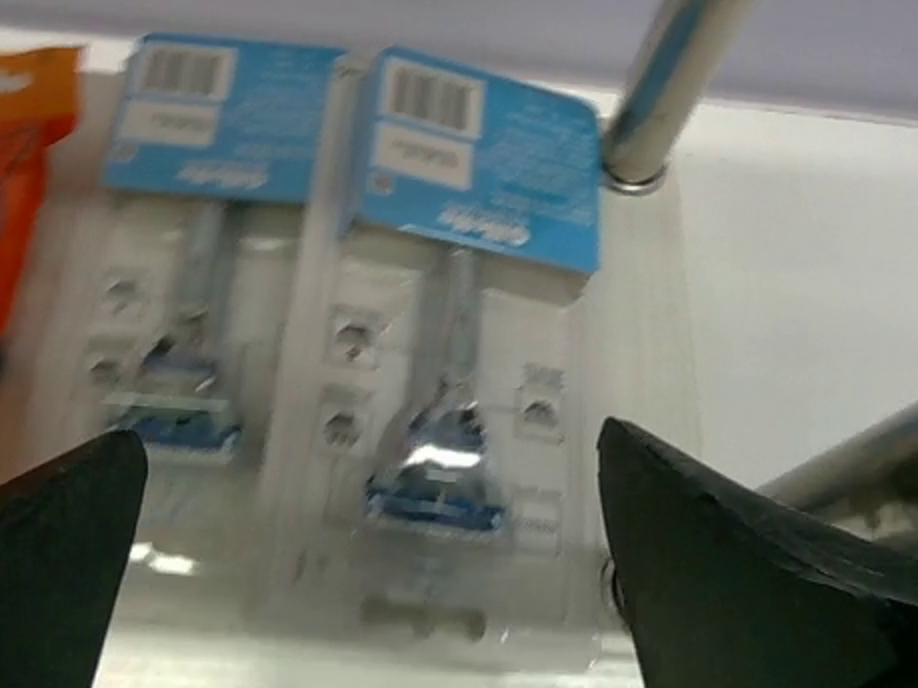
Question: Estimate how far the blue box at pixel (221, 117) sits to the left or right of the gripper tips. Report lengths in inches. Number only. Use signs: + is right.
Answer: -2.1

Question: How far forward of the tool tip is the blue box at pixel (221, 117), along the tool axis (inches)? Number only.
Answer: 6.0

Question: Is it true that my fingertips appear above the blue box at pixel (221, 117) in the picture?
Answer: no

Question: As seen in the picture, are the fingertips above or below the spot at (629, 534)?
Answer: above

